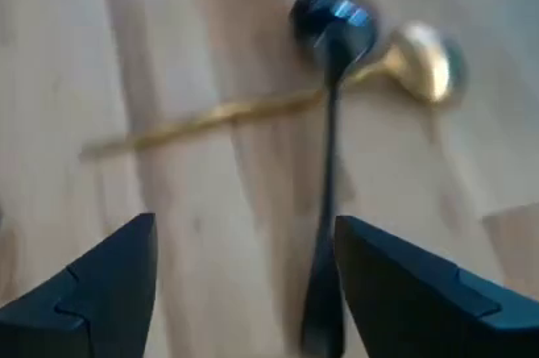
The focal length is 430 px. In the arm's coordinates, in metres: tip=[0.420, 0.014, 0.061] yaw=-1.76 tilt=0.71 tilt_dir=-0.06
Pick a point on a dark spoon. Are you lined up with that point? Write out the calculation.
Dark spoon: at (335, 26)
Spot straight below the gripper: (260, 260)
Gap right in the picture ≈ 0.037 m
Gap up in the picture ≈ 0.100 m
Picture right, in the arm's axes = (cos(yaw), sin(yaw)) = (cos(-1.76), sin(-1.76)) = (-0.188, -0.982)
Picture up, in the arm's axes = (-sin(yaw), cos(yaw)) = (0.982, -0.188)
Move = gap right × picture right + gap up × picture up = 0.037 × (-0.188, -0.982) + 0.100 × (0.982, -0.188) = (0.091, -0.055) m
New position = tip + move = (0.420, 0.014) + (0.091, -0.055) = (0.511, -0.041) m
Length of the move = √(0.091² + (-0.055)²) = 0.106 m
Lined up (within 0.02 m)? 0.106 ≥ 0.02, so no
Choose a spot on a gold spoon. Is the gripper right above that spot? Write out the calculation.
Gold spoon: at (421, 59)
Spot straight below the gripper: (260, 260)
Gap right in the picture ≈ 0.073 m
Gap up in the picture ≈ 0.083 m
Picture right, in the arm's axes = (cos(yaw), sin(yaw)) = (cos(-1.76), sin(-1.76)) = (-0.188, -0.982)
Picture up, in the arm's axes = (-sin(yaw), cos(yaw)) = (0.982, -0.188)
Move = gap right × picture right + gap up × picture up = 0.073 × (-0.188, -0.982) + 0.083 × (0.982, -0.188) = (0.068, -0.087) m
New position = tip + move = (0.420, 0.014) + (0.068, -0.087) = (0.488, -0.073) m
Length of the move = √(0.068² + (-0.087)²) = 0.110 m
Lined up (within 0.02 m)? 0.110 ≥ 0.02, so no
